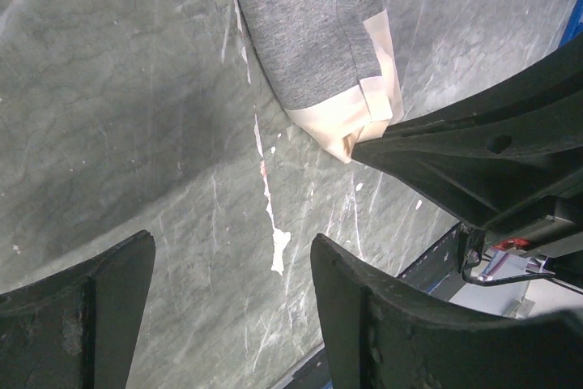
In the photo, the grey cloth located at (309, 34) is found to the right of the gripper.
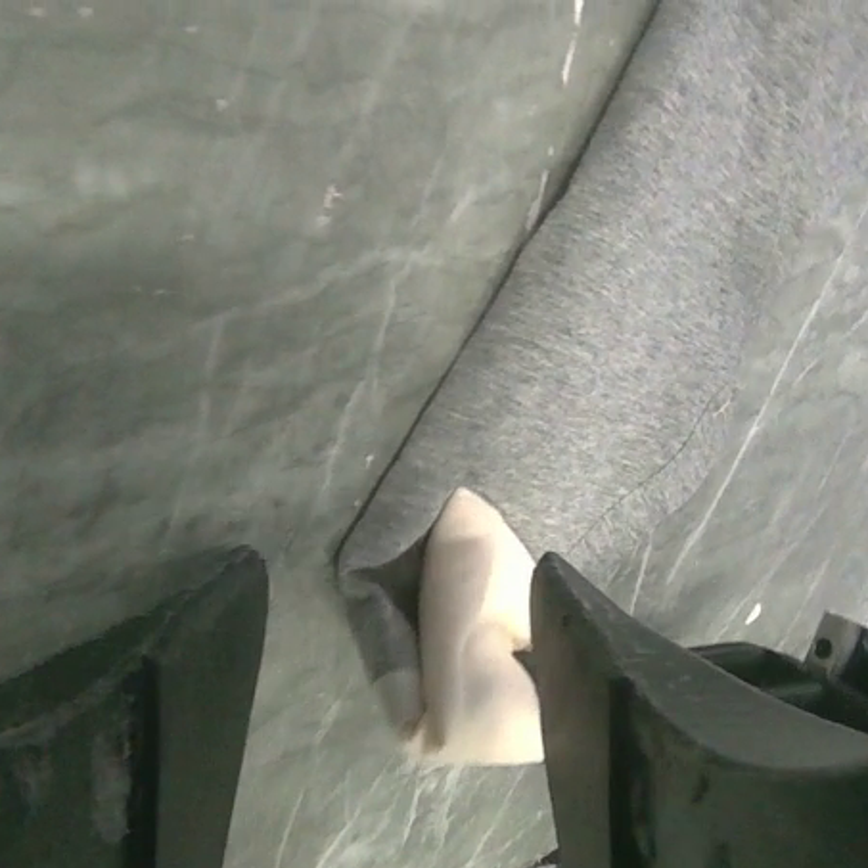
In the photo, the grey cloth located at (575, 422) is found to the right of the gripper.
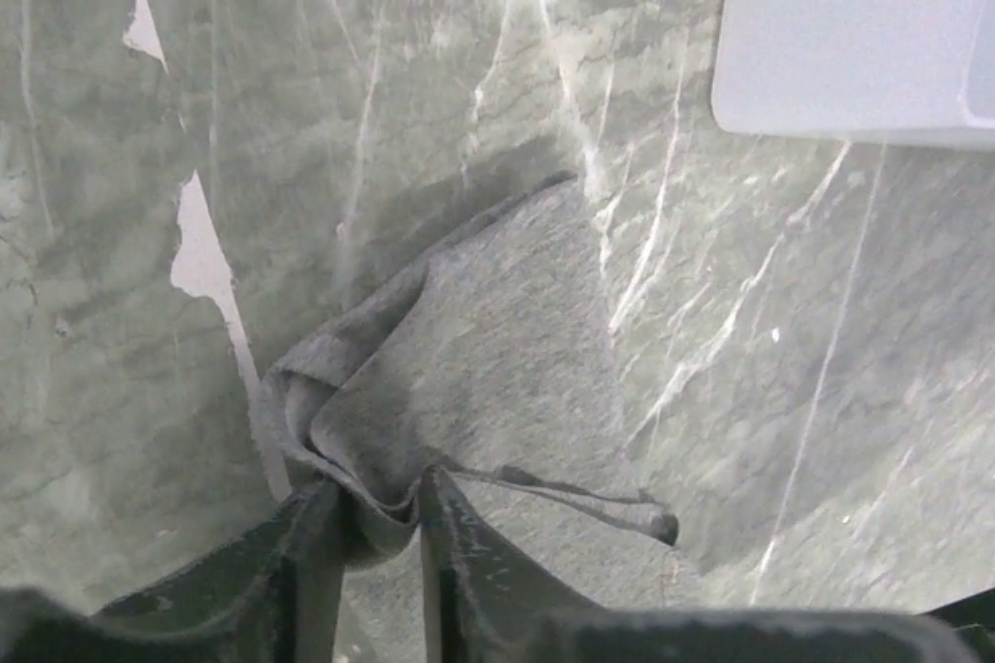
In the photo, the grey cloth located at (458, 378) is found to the right of the gripper.
